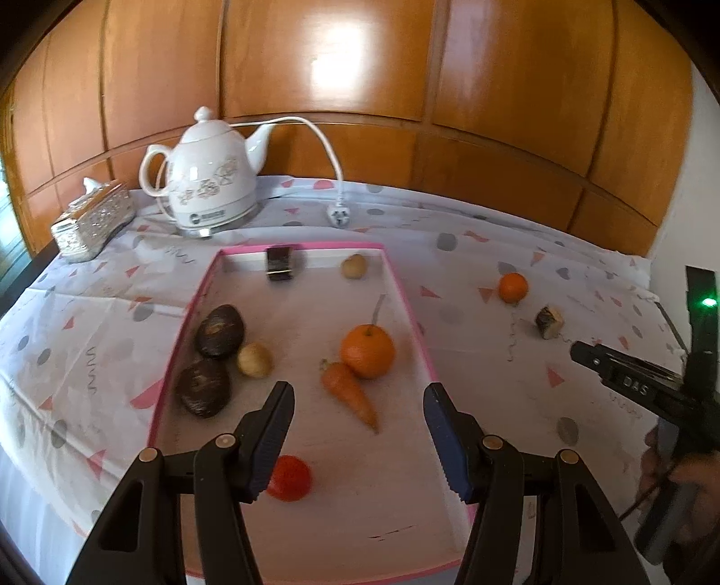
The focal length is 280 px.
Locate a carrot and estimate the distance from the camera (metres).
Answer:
(349,394), 0.182 metres

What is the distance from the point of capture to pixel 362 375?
0.643 ft

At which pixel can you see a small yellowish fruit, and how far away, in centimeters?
[254, 359], 18.7 centimeters

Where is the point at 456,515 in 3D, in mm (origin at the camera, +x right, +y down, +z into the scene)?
(60, 122, 125)

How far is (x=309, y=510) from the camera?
132mm

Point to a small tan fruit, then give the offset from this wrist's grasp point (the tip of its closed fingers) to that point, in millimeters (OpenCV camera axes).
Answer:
(353, 267), offset (-4, -82, 156)

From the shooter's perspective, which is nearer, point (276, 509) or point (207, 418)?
point (276, 509)

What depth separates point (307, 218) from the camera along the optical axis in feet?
1.321

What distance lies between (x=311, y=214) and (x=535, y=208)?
1.510ft

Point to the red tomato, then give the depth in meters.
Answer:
(289, 478), 0.127 meters

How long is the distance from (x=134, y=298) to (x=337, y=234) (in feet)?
0.890

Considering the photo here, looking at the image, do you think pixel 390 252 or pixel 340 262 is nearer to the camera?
pixel 340 262

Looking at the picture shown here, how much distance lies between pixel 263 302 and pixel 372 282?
0.114 meters

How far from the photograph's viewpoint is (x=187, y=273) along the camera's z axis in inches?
11.33

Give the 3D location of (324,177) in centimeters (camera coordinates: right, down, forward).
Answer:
(-6.4, -25.8, 47.7)

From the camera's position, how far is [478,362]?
0.233 meters

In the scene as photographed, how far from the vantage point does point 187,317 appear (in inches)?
7.90

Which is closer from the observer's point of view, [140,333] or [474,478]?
[474,478]

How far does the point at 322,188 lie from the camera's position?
448 mm

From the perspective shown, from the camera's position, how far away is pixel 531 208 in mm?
471

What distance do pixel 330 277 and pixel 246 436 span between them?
0.763 feet
